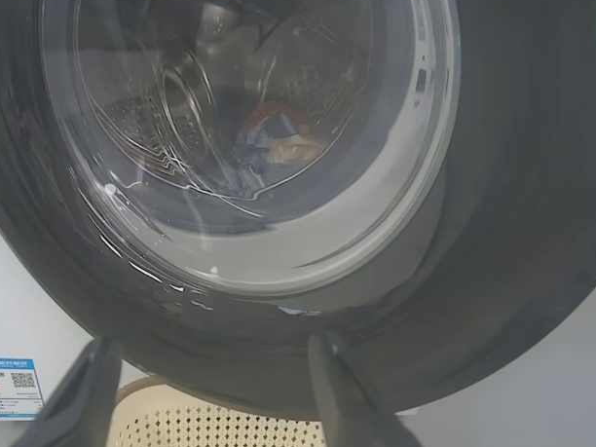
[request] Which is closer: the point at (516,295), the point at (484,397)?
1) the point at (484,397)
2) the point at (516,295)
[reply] 2
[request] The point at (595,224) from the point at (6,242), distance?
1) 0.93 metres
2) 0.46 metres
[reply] 2
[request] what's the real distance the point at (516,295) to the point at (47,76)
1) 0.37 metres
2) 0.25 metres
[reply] 1
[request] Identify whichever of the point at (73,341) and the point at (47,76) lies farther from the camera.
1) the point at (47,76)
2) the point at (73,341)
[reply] 2
